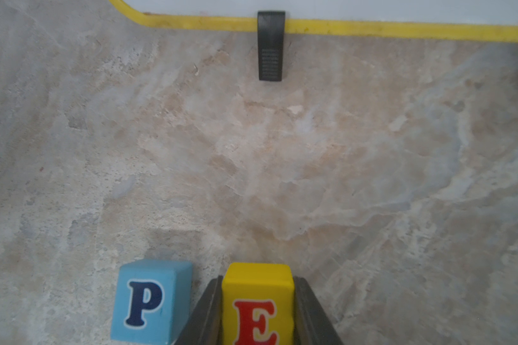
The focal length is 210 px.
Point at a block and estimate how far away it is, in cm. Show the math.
Location: (153, 283)
Edges: (115, 297), (189, 305)
Apparent span = √((189 - 115)² + (305 - 297)²) = 74 px
True span ≈ 3.4 cm
Distance = focal length × true span / apparent span = 210 × 3.4 / 74 = 9.6 cm
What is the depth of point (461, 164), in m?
0.109
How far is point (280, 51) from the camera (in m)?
0.111
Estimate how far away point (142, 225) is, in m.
0.124
